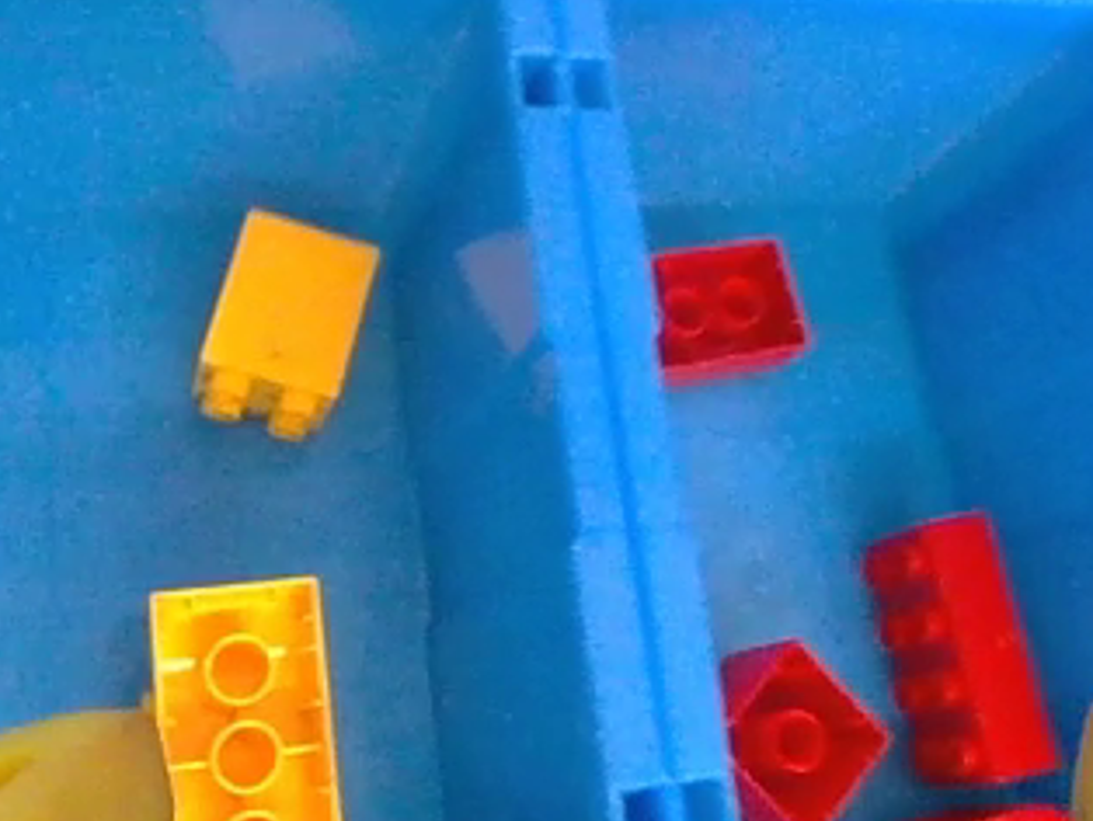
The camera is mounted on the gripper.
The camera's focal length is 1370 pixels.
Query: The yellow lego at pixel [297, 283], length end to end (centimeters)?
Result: 4.5 cm.
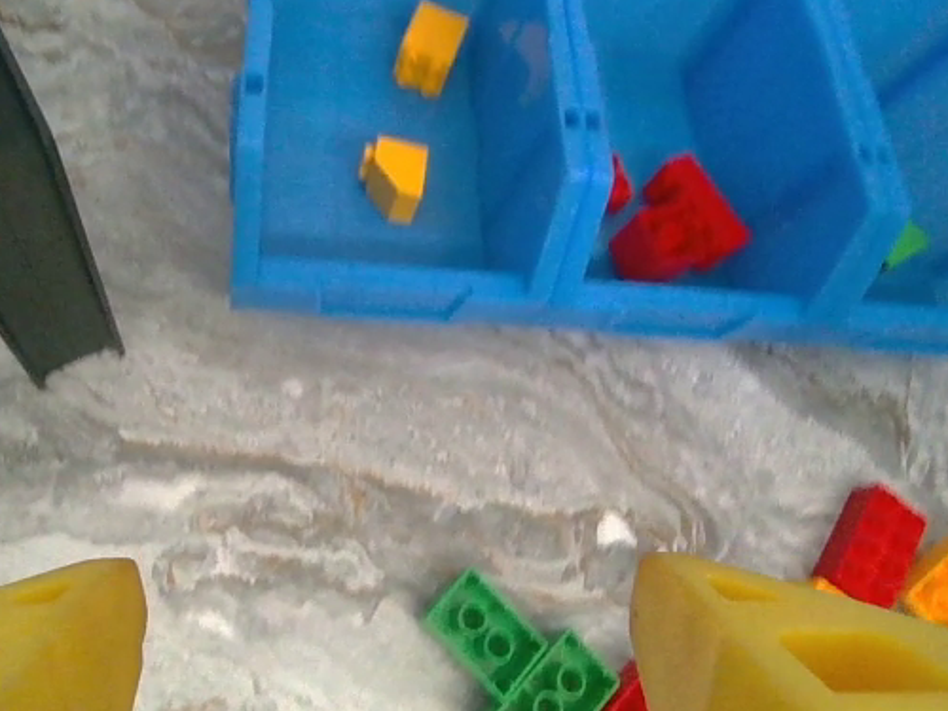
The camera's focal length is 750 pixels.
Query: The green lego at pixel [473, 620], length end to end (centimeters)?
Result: 4.8 cm.
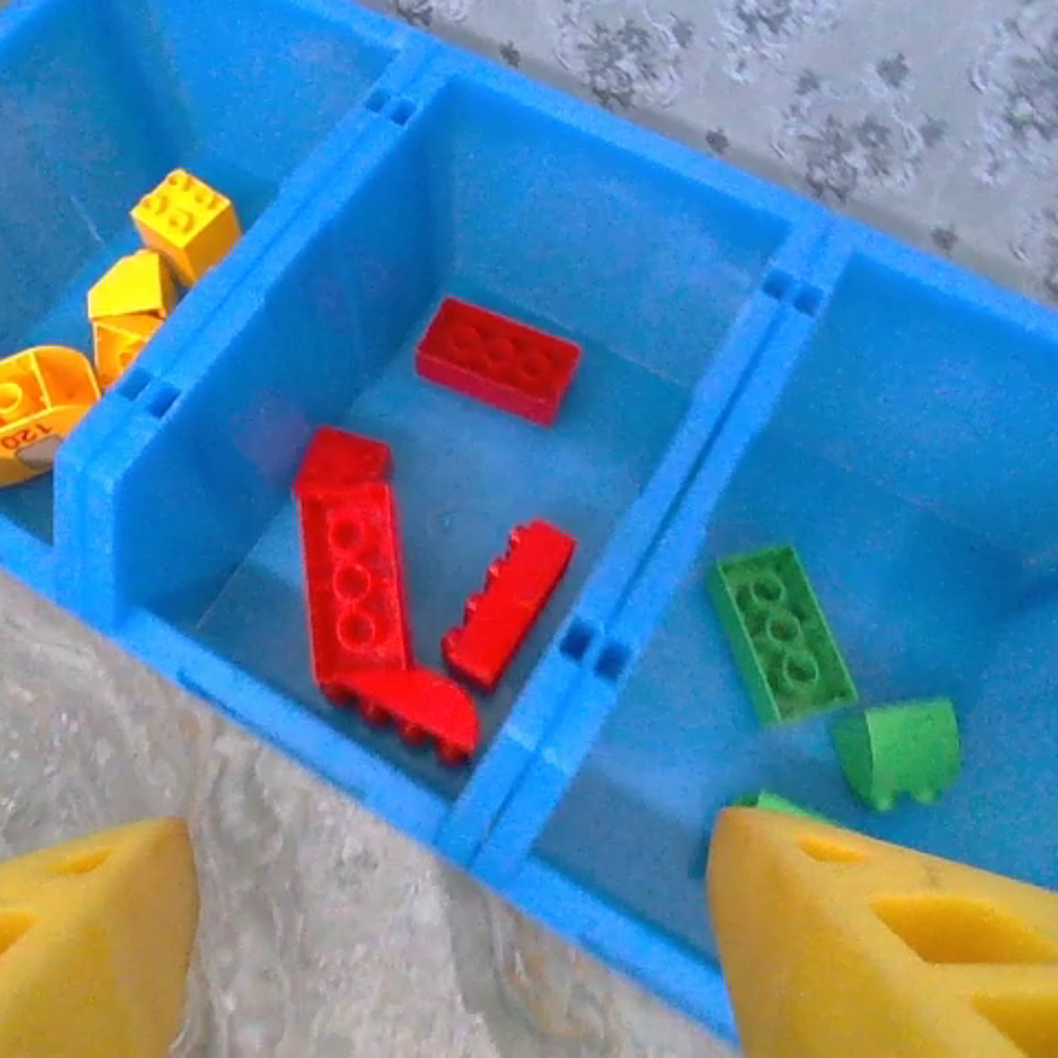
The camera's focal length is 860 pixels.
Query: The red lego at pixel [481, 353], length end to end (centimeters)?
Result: 6.4 cm.
